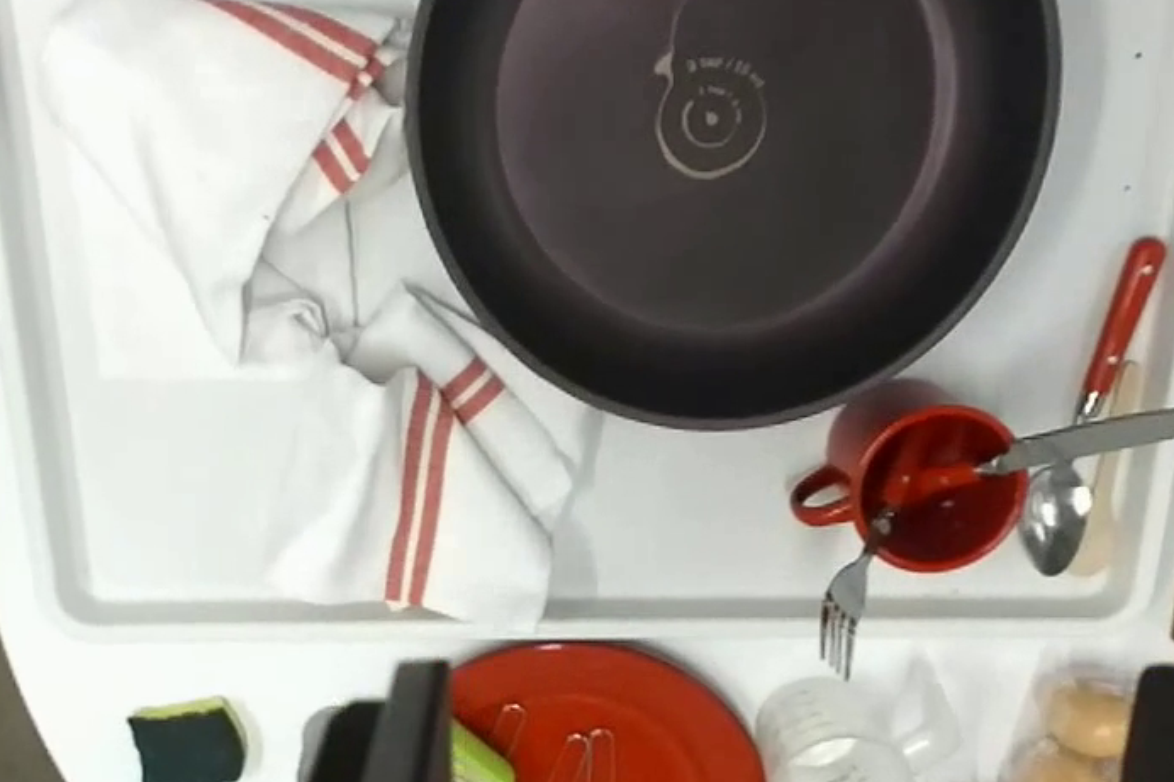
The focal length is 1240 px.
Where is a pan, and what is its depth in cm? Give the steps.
Location: (725, 204)
Edge pixels: (416, 190), (1037, 190)
Apparent size = 1037 - 416 = 621 px
True size ≈ 29.6 cm
Depth = focal length * true size / apparent size = 1240 * 29.6 / 621 = 59.1 cm
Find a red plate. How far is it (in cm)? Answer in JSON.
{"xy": [687, 748], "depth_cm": 76.4}
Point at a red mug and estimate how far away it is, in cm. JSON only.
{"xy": [937, 492], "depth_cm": 65.4}
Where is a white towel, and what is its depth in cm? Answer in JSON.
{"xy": [173, 172], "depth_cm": 60.5}
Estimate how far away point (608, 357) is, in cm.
65.2
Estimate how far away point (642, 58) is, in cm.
62.2
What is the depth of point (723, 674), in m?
0.757
